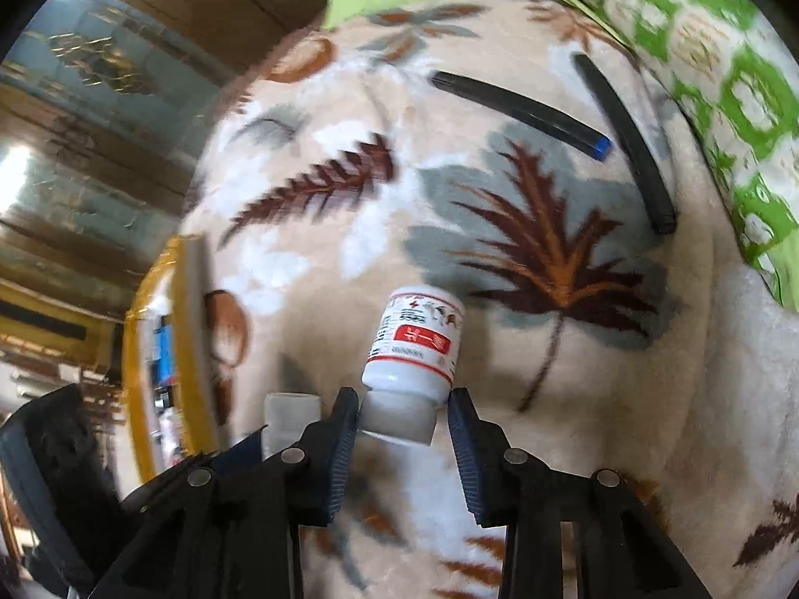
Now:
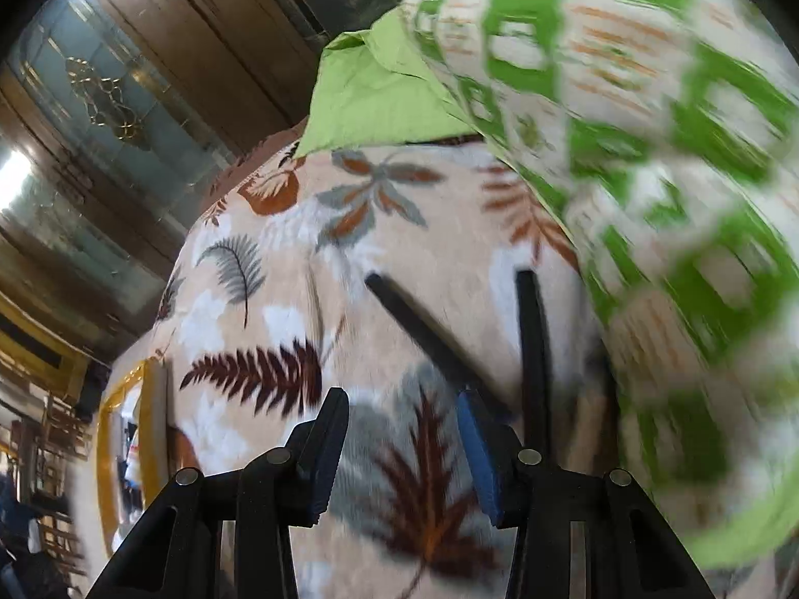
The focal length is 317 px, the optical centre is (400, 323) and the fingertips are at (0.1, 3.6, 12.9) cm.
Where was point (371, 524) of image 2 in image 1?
[484, 281]
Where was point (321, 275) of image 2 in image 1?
[379, 86]
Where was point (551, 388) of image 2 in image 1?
[636, 125]
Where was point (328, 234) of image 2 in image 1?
[378, 60]
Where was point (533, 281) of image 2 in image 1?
[591, 62]
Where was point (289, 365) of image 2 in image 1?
[354, 162]
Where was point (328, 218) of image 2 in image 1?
[373, 55]
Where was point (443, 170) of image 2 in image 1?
[484, 3]
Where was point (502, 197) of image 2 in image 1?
[545, 15]
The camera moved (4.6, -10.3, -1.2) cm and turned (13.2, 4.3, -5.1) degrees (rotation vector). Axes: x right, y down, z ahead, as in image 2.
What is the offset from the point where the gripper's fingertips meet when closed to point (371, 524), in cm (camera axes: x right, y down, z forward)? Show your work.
In image 1: (484, 281)
Lens distortion: too large to triangulate
Estimated depth ≈ 16.2 cm
Right of the camera ≈ -1.8 cm
Down from the camera ≈ 12.1 cm
From the fingertips = (right, down, depth) - fingertips = (-1.8, 12.1, 16.2) - (0.1, 3.6, 12.9) = (-1.9, 8.5, 3.3) cm
Is that point where the fingertips would close? no
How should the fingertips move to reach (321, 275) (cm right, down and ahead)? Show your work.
In image 1: (379, 86)
Lens distortion: too large to triangulate
Estimated depth ≈ 25.8 cm
Right of the camera ≈ -6.7 cm
Down from the camera ≈ -4.0 cm
From the fingertips = (right, down, depth) - fingertips = (-6.7, -4.0, 25.8) - (0.1, 3.6, 12.9) = (-6.8, -7.6, 12.9) cm
Is that point where the fingertips would close? no
